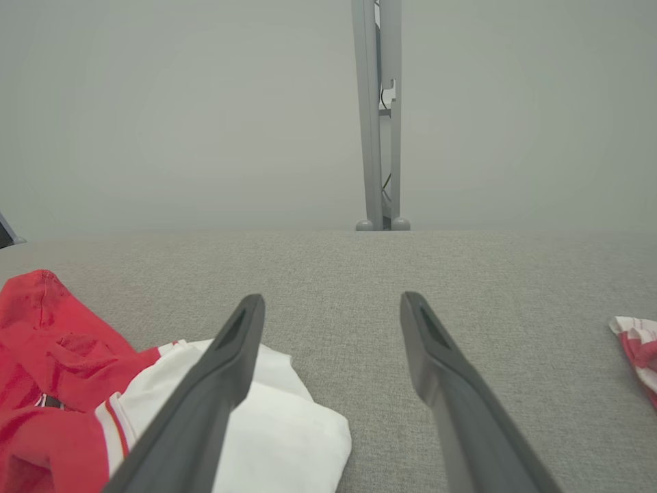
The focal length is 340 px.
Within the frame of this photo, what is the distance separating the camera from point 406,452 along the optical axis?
18.6 cm

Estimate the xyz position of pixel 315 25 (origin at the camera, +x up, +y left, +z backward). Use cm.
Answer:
(36.1, 2.1, -58.0)

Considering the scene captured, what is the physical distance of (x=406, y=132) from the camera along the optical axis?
646 mm

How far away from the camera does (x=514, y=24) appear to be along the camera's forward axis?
0.530 meters

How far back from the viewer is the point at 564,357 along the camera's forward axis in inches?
9.15

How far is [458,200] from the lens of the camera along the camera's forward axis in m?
0.693

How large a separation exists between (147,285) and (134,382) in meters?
0.206

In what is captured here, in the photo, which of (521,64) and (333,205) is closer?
(521,64)

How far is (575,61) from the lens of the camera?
0.536 metres

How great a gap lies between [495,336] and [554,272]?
0.120 m

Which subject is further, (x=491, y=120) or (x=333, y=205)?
(x=333, y=205)

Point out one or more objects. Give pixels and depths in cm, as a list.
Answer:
- garment [27,355]: 24.6 cm

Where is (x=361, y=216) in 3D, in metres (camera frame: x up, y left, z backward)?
(0.064, -0.071, -0.749)

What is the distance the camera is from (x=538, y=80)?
56.0cm

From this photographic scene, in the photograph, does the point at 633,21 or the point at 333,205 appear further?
the point at 333,205

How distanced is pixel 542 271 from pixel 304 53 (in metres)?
0.514

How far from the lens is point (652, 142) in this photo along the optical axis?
1.862ft

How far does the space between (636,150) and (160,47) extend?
0.859 m
